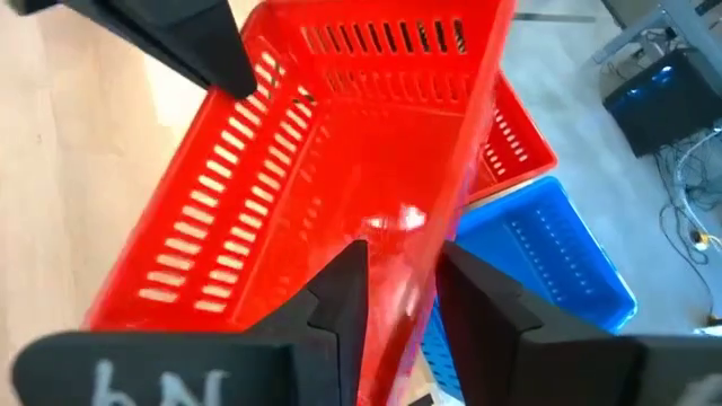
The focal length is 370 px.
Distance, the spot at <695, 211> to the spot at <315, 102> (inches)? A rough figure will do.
108 inches
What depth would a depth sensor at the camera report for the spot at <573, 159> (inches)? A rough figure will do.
74 inches
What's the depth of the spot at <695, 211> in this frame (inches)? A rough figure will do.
82 inches
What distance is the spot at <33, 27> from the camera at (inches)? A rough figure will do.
16 inches
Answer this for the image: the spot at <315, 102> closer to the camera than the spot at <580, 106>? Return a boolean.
true
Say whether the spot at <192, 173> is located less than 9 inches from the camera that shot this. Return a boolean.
true
